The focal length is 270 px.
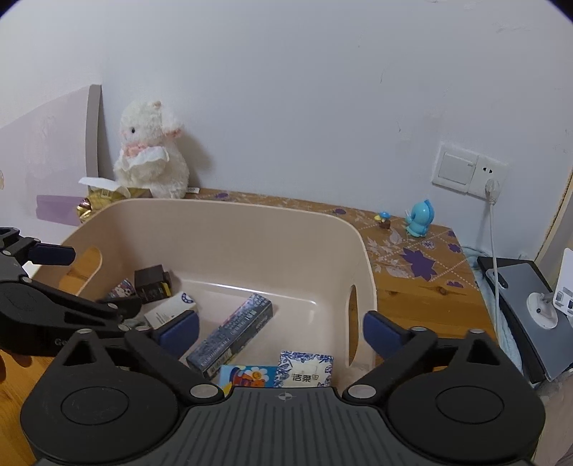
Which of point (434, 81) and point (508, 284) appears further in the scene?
point (508, 284)

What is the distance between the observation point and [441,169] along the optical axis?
452 mm

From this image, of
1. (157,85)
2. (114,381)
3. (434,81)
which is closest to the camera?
(114,381)

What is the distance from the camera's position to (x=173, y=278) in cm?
33.9

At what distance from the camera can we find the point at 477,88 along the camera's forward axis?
338 mm

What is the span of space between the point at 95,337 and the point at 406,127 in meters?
0.530

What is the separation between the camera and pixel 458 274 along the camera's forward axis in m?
0.390

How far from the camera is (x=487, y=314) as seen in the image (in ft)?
1.032

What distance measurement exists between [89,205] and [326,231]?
44.4cm

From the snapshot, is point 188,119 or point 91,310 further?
point 188,119

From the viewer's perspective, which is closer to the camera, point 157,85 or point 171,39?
point 171,39

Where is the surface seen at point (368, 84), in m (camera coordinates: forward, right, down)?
(0.397, 0.148, -0.300)

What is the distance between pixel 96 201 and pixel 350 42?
549 mm

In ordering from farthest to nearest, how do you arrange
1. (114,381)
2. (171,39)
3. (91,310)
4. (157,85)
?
(157,85)
(171,39)
(91,310)
(114,381)

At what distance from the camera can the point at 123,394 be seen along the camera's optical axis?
0.049m

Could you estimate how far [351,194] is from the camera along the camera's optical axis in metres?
0.532

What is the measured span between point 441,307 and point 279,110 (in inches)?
17.26

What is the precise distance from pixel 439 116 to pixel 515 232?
0.353 metres

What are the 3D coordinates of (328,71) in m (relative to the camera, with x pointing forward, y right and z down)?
(0.398, 0.077, -0.323)

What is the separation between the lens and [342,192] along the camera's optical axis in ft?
1.750

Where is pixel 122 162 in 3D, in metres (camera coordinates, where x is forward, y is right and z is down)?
(0.438, -0.324, -0.175)

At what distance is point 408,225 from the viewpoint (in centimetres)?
49.9

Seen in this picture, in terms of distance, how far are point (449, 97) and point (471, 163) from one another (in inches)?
5.58
